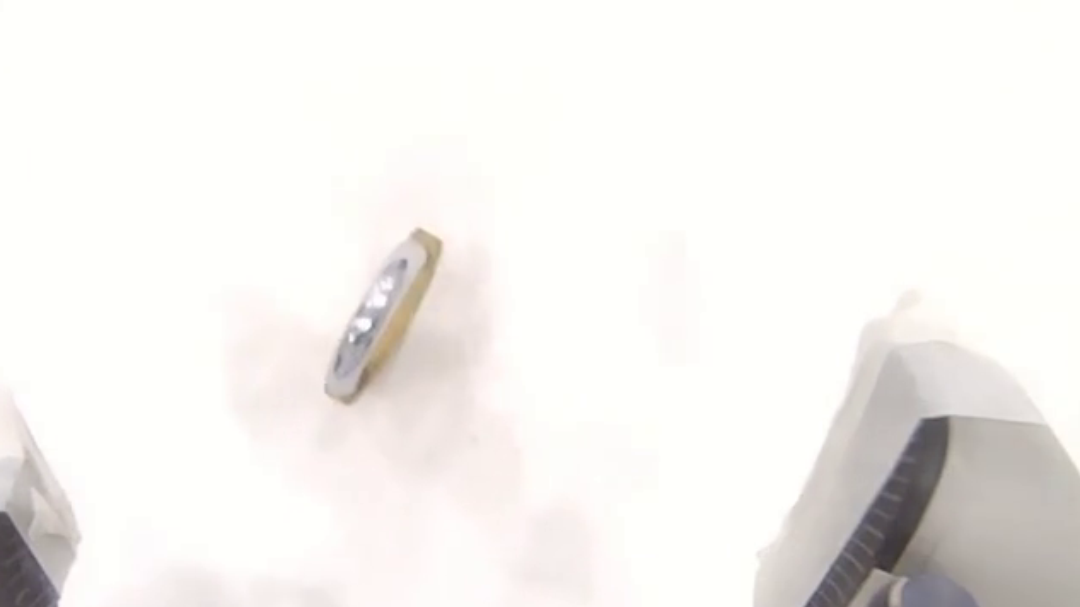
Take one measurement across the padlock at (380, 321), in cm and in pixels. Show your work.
Actual span ≈ 5.2 cm
Opposite edges: (337, 399), (429, 234)
Span in pixels = sqrt((429 - 337)^2 + (399 - 234)^2) = 189 px
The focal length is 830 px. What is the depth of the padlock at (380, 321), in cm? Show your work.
Distance from the camera = focal length * actual span / span in pixels = 830 * 5.2 / 189 = 22.8 cm
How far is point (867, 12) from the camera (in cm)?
22.2
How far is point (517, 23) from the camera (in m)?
0.223
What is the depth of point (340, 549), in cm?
23.6
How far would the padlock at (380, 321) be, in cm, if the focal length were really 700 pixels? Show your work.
Distance from the camera = focal length * actual span / span in pixels = 700 * 5.2 / 189 = 19.3 cm
